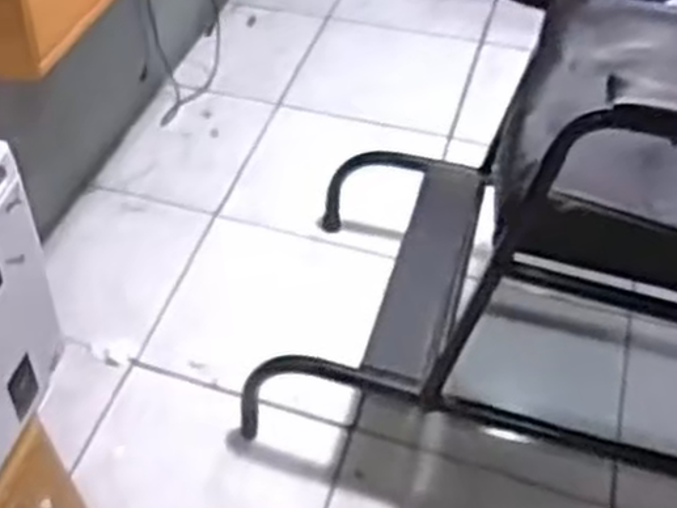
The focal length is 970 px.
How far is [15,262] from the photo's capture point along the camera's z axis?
0.981 m

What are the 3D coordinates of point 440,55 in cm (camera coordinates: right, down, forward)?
(23.5, -47.6, 233.3)

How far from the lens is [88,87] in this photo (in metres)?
1.880

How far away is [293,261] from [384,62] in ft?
2.084

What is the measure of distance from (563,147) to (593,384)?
0.781 meters

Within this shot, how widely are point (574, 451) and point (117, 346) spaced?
0.778 m

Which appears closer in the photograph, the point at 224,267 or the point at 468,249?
the point at 468,249

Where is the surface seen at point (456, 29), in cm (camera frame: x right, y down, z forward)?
(28.2, -55.6, 240.7)

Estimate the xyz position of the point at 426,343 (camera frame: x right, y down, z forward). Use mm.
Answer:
(125, 130, 1562)

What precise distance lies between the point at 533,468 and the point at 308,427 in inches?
13.92

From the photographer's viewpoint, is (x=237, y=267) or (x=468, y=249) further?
(x=237, y=267)

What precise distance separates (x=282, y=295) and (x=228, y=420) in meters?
0.306

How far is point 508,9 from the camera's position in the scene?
2448 millimetres

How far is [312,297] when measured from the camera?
1.874m

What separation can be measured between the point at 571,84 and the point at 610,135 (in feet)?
0.700

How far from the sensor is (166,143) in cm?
214.5

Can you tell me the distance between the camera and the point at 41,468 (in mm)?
1121

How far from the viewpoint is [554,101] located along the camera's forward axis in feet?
4.445

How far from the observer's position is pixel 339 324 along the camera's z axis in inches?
71.34

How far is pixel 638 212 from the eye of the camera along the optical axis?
1.167 metres
